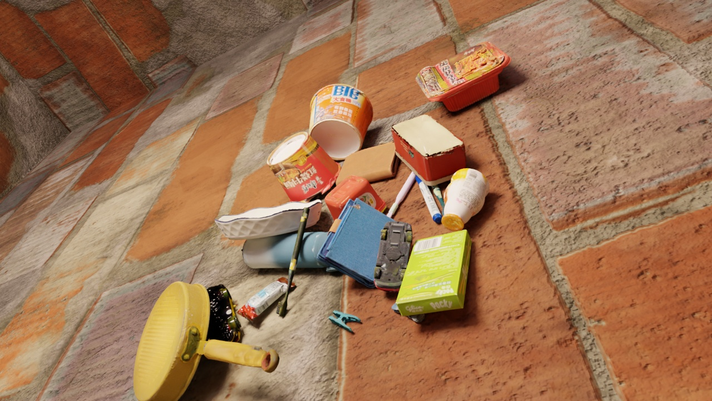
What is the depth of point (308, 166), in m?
1.050
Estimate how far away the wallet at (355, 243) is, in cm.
82.9
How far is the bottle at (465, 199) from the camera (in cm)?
80.5
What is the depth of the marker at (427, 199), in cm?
89.5
